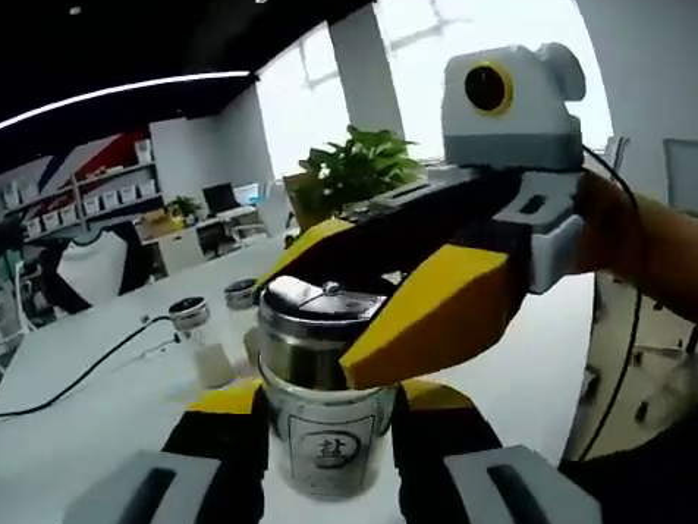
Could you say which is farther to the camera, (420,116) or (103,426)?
(420,116)

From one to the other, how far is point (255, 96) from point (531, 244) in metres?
4.714

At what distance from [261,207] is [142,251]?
81.8 cm

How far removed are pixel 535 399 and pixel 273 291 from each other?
0.299m

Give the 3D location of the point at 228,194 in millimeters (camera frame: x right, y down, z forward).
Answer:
(-1357, -753, 3221)

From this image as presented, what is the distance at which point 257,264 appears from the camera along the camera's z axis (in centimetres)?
95.2

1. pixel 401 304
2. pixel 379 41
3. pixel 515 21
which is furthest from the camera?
pixel 379 41

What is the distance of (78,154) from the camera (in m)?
3.288

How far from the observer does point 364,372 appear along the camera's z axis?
62 millimetres

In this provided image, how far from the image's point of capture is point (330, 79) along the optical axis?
290.3 centimetres

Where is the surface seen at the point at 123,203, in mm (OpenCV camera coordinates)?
(-3466, -871, 3777)

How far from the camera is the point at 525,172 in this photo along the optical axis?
0.419 feet

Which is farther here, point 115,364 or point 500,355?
point 115,364

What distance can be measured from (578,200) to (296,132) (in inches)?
154.18

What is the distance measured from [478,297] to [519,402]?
272mm

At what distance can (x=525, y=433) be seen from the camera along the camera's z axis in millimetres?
217

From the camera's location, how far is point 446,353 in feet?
0.225

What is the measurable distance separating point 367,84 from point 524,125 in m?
2.934

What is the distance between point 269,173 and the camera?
14.153ft

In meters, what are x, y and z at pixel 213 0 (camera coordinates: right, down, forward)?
(-1.243, -2.446, 1.902)

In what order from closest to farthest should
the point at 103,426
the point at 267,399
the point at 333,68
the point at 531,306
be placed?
1. the point at 267,399
2. the point at 103,426
3. the point at 531,306
4. the point at 333,68

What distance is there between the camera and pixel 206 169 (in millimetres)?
4754

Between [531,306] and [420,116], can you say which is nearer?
[531,306]
